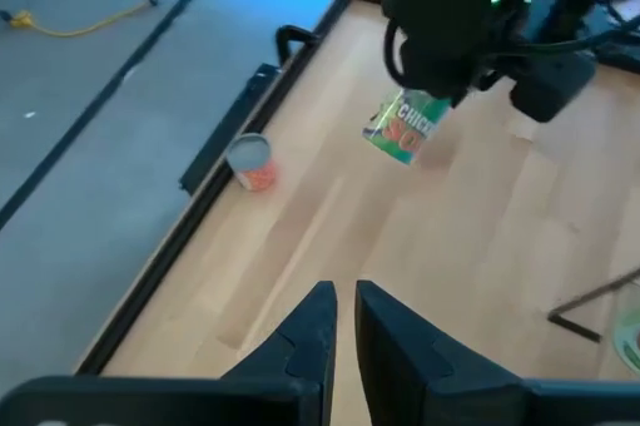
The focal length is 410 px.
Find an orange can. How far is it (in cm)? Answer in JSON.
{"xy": [253, 159], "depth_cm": 57.4}
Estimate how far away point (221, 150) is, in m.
1.050
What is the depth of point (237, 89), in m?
1.806
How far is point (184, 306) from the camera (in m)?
0.550
